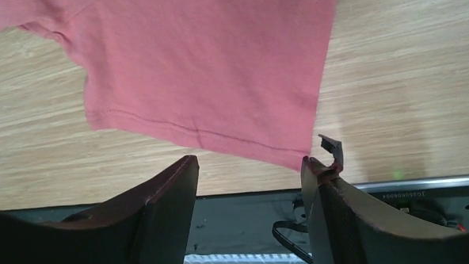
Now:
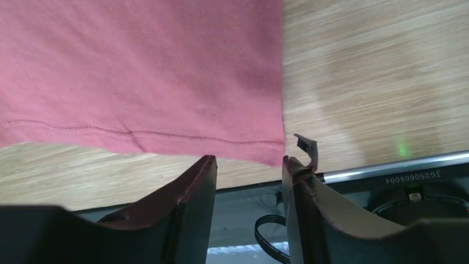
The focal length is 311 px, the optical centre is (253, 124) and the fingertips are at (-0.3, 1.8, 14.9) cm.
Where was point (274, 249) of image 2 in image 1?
[296, 247]
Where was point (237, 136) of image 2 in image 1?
[276, 143]
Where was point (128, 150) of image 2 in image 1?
[190, 145]
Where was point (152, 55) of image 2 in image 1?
[235, 74]
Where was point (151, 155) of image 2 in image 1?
[205, 153]
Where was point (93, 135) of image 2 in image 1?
[168, 129]
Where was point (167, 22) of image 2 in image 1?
[252, 53]
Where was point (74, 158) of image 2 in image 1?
[142, 148]
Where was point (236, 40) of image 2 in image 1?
[292, 71]
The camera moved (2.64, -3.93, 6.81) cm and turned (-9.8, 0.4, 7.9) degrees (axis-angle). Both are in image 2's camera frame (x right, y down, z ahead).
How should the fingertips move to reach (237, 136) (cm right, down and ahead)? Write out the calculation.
In image 1: (276, 143)
Lens distortion: small
With the camera's turn undone = (276, 143) rotated by (9.8, -0.4, -7.9) degrees = (273, 87)
Shift in y = 87 - 136 = -49 px
Pixels from centre = 87 - 124 = -37 px
Depth = (focal length * move down - pixels from centre * move ahead) / shift = (311 * (-3.93) - (-37) * 6.81) / (-49) = (-1222.23 - (-251.97)) / (-49) = -970.26 / (-49) = 19.8 cm
Right of the camera = (x - centre x) * depth / focal length = (237 - 253) * 19.8 / 311 = -1.0 cm
Down from the camera = (y - centre y) * depth / focal length = (136 - 124) * 19.8 / 311 = 0.8 cm
Offset = (right, down, depth) - fingertips = (-1.0, 0.8, 19.8) - (-0.3, 1.8, 14.9) = (-0.7, -1.0, 4.9) cm
Between the fingers? no
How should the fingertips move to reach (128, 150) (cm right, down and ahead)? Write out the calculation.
In image 1: (190, 145)
Lens distortion: small
With the camera's turn undone = (190, 145) rotated by (9.8, -0.4, -7.9) degrees = (188, 100)
Shift in x = 188 - 128 = 60 px
Pixels from centre = 188 - 253 = -65 px
Depth = (focal length * move right - pixels from centre * move ahead) / shift = (311 * 2.64 - (-65) * 6.81) / 60 = (821.04 - (-442.65)) / 60 = 1263.69 / 60 = 21.1 cm
Right of the camera = (x - centre x) * depth / focal length = (128 - 253) * 21.1 / 311 = -8.5 cm
Down from the camera = (y - centre y) * depth / focal length = (150 - 124) * 21.1 / 311 = 1.8 cm
Offset = (right, down, depth) - fingertips = (-8.5, 1.8, 21.1) - (-0.3, 1.8, 14.9) = (-8.2, 0.0, 6.2) cm
Between the fingers? no
